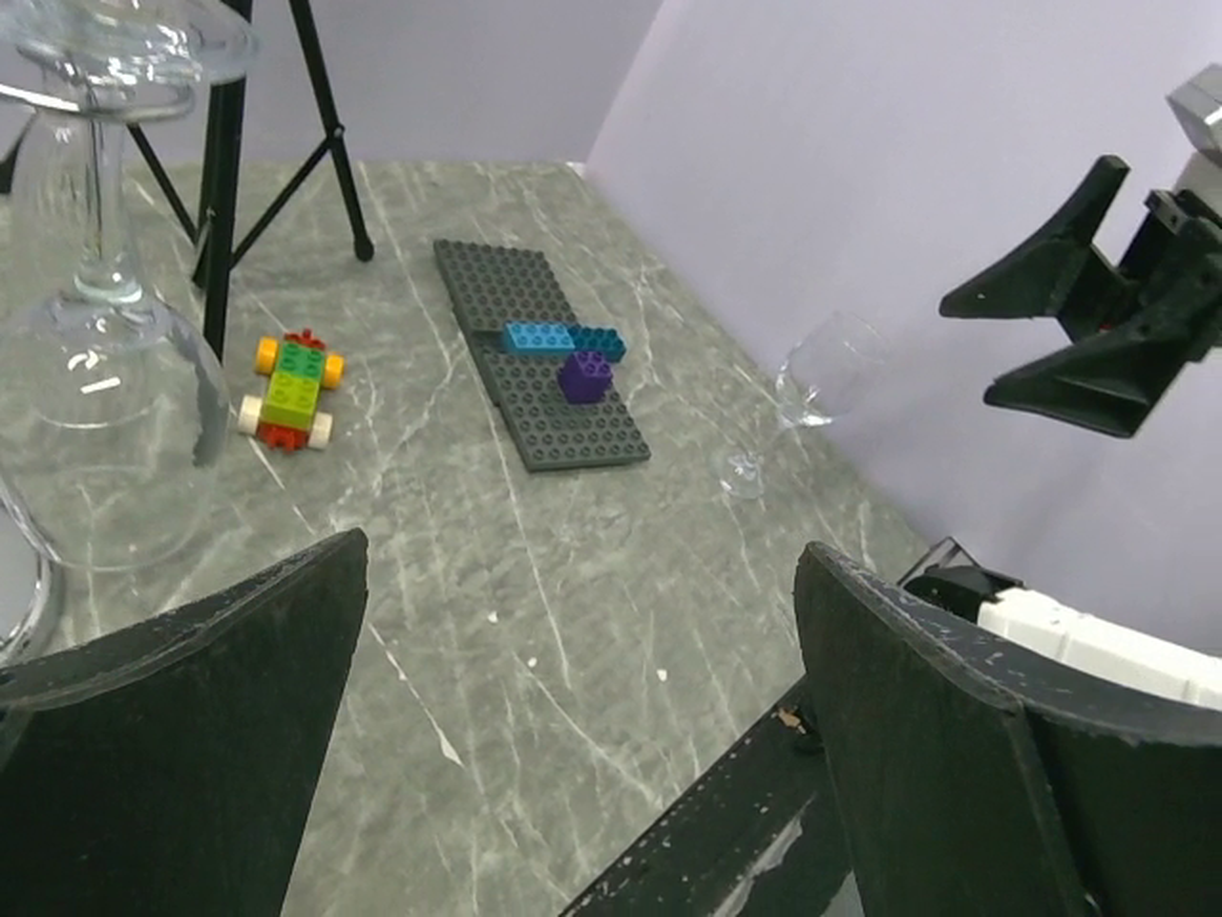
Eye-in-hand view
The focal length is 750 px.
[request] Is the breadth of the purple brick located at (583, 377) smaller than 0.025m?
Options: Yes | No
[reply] No
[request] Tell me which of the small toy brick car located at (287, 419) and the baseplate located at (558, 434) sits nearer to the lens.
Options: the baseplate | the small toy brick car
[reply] the small toy brick car
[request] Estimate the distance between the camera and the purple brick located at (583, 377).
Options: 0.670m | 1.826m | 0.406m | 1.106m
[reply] 0.670m
